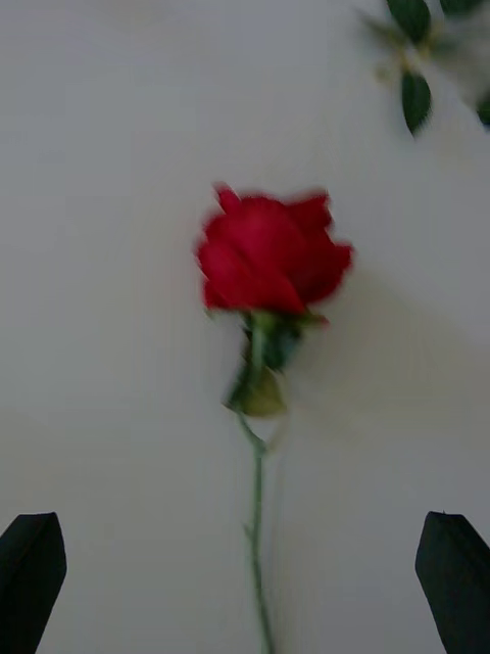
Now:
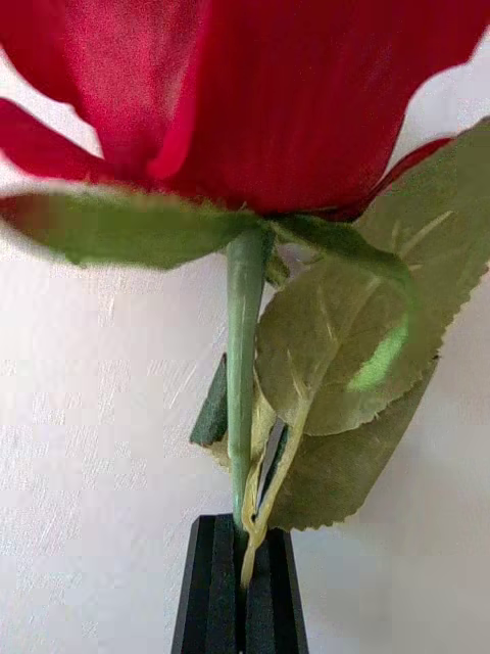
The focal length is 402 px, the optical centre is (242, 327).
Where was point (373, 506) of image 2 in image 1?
[285, 378]
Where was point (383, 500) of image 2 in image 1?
[290, 375]
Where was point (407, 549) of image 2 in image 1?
[301, 398]
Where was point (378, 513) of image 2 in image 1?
[288, 381]
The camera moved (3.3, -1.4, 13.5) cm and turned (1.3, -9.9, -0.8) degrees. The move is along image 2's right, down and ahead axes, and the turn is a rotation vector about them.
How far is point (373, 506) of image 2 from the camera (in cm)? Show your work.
In image 1: (285, 378)
Lens distortion: small
Corrected for the turn = (285, 378) rotated by (-1.3, 9.9, 0.8) degrees = (357, 390)
Disparity in y = 390 - 506 = -116 px
Pixels from centre = 390 - 327 = 63 px
Depth = (focal length × move down - pixels from centre × move ahead) / disparity = (402 × (-1.4) - 63 × 13.5) / (-116) = (-562.8 - 850.5) / (-116) = -1413.3 / (-116) = 12.2 cm
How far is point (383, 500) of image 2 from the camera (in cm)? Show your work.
In image 1: (290, 375)
Lens distortion: small
Corrected for the turn = (290, 375) rotated by (-1.3, 9.9, 0.8) degrees = (362, 387)
Disparity in y = 387 - 500 = -113 px
Pixels from centre = 387 - 327 = 60 px
Depth = (focal length × move down - pixels from centre × move ahead) / disparity = (402 × (-1.4) - 60 × 13.5) / (-113) = (-562.8 - 810) / (-113) = -1372.8 / (-113) = 12.1 cm
